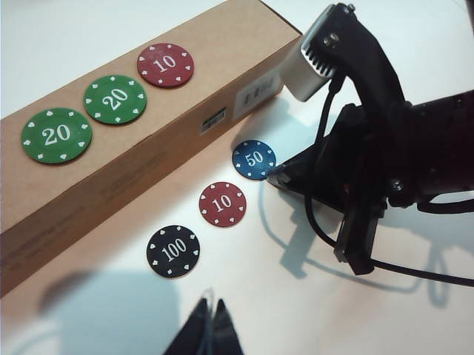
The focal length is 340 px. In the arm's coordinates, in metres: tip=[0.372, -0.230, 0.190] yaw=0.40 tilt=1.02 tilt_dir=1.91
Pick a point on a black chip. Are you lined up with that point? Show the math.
Black chip: at (174, 251)
Spot straight below the gripper: (205, 343)
Error right in the image ~ -0.028 m
Error up in the image ~ 0.061 m
Image right, in the arm's axes = (cos(yaw), sin(yaw)) = (cos(0.40), sin(0.40)) = (0.921, 0.389)
Image up, in the arm's axes = (-sin(yaw), cos(yaw)) = (-0.389, 0.921)
Move = error right * image right + error up * image up = -0.028 * (0.921, 0.389) + 0.061 * (-0.389, 0.921) = (-0.050, 0.045) m
New position = tip + move = (0.372, -0.230) + (-0.050, 0.045) = (0.322, -0.185) m
Length of the move = sqrt((-0.050)**2 + 0.045**2) = 0.067 m
Lined up (within 0.02 m)? 0.067 >= 0.02, so no
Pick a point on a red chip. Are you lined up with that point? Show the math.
Red chip: at (222, 203)
Spot straight below the gripper: (205, 343)
Error right in the image ~ 0.006 m
Error up in the image ~ 0.101 m
Image right, in the arm's axes = (cos(yaw), sin(yaw)) = (cos(0.40), sin(0.40)) = (0.921, 0.389)
Image up, in the arm's axes = (-sin(yaw), cos(yaw)) = (-0.389, 0.921)
Move = error right * image right + error up * image up = 0.006 * (0.921, 0.389) + 0.101 * (-0.389, 0.921) = (-0.034, 0.095) m
New position = tip + move = (0.372, -0.230) + (-0.034, 0.095) = (0.338, -0.135) m
Length of the move = sqrt((-0.034)**2 + 0.095**2) = 0.101 m
Lined up (within 0.02 m)? 0.101 >= 0.02, so no
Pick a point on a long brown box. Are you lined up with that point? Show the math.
Long brown box: at (112, 147)
Spot straight below the gripper: (205, 343)
Error right in the image ~ -0.064 m
Error up in the image ~ 0.102 m
Image right, in the arm's axes = (cos(yaw), sin(yaw)) = (cos(0.40), sin(0.40)) = (0.921, 0.389)
Image up, in the arm's axes = (-sin(yaw), cos(yaw)) = (-0.389, 0.921)
Move = error right * image right + error up * image up = -0.064 * (0.921, 0.389) + 0.102 * (-0.389, 0.921) = (-0.099, 0.069) m
New position = tip + move = (0.372, -0.230) + (-0.099, 0.069) = (0.273, -0.161) m
Length of the move = sqrt((-0.099)**2 + 0.069**2) = 0.121 m
Lined up (within 0.02 m)? 0.121 >= 0.02, so no
